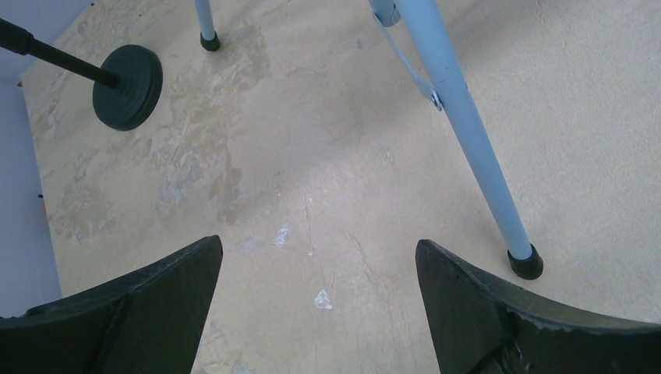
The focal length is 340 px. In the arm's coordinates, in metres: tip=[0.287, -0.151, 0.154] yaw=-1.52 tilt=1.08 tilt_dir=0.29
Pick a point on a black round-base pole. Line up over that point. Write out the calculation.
Black round-base pole: at (528, 268)
Spot straight below the gripper: (394, 248)
Offset right in the image ≈ 0.094 m
Offset up in the image ≈ -0.014 m
Image right, in the arm's axes = (cos(yaw), sin(yaw)) = (cos(-1.52), sin(-1.52)) = (0.051, -0.999)
Image up, in the arm's axes = (-sin(yaw), cos(yaw)) = (0.999, 0.051)
Move = offset right * image right + offset up * image up = 0.094 * (0.051, -0.999) + (-0.014) * (0.999, 0.051) = (-0.009, -0.095) m
Target = tip + move = (0.287, -0.151) + (-0.009, -0.095) = (0.278, -0.246) m
Length of the move = sqrt((-0.009)^2 + (-0.095)^2) = 0.095 m
Lined up to begin with (within 0.02 m)? 0.095 >= 0.02, so no
